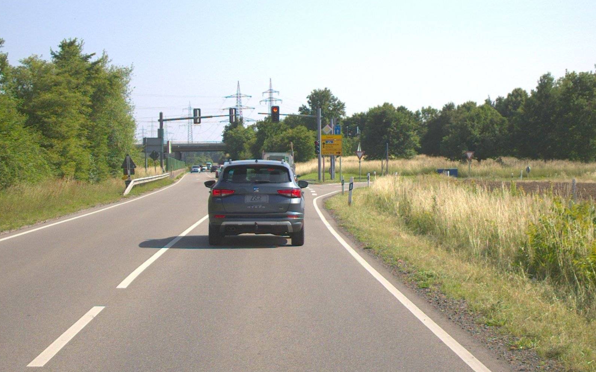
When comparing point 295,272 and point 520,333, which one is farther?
point 295,272

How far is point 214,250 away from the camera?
2222cm

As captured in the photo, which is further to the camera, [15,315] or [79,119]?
[79,119]

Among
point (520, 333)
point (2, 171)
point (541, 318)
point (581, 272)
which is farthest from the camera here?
point (2, 171)

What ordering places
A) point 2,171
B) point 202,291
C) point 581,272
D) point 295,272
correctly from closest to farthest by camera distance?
1. point 202,291
2. point 581,272
3. point 295,272
4. point 2,171

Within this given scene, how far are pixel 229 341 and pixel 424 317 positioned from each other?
2557mm

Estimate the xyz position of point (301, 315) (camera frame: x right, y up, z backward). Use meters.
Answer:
(0.04, -1.31, -13.01)

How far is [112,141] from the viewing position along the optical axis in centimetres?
7282

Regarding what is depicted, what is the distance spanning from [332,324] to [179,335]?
5.36ft

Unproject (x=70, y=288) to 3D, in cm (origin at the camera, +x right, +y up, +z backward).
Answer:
(-271, -122, -1522)

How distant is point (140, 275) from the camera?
56.0ft

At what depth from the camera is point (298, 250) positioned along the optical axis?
22.4 metres

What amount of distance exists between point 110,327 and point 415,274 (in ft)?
22.6

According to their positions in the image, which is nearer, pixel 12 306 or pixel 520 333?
pixel 520 333

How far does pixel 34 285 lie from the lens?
1568 centimetres

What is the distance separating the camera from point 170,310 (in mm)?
13105

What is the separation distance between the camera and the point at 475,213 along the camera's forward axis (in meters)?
25.3

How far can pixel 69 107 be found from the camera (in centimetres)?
6005

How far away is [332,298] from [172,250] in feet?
25.8

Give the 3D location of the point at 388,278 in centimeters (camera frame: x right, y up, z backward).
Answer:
(120, -123, -1700)

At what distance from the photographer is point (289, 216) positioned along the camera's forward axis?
22815 millimetres

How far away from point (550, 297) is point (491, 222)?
8.82 metres

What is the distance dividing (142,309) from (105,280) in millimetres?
3353
